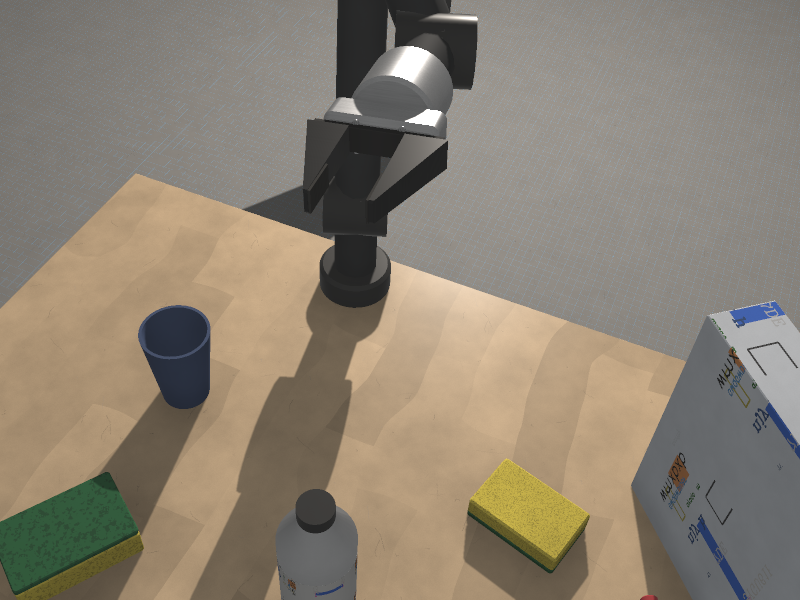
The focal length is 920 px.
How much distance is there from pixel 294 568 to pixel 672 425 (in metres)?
0.343

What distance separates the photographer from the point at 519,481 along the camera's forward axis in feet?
2.817

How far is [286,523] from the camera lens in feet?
2.324

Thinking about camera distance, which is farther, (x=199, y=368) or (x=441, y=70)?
(x=199, y=368)

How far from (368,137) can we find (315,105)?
6.354 feet

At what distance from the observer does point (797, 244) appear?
7.350 feet

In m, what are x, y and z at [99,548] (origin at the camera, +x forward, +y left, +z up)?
(0.781, 0.256, -0.212)

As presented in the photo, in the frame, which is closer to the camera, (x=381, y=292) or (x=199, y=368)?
(x=199, y=368)

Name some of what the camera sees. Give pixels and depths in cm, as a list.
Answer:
- sponge [528,515]: 83.5 cm

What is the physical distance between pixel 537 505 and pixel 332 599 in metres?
0.218

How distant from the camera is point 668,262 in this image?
2.175m

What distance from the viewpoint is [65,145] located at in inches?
92.74

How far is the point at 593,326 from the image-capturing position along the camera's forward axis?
2027mm

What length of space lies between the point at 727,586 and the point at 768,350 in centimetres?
20.9

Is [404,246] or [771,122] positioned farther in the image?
[771,122]

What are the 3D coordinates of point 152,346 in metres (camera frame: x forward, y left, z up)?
(0.899, 0.243, -0.046)

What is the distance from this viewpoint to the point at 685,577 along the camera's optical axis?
2.689 ft

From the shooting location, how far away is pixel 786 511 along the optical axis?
0.656 meters
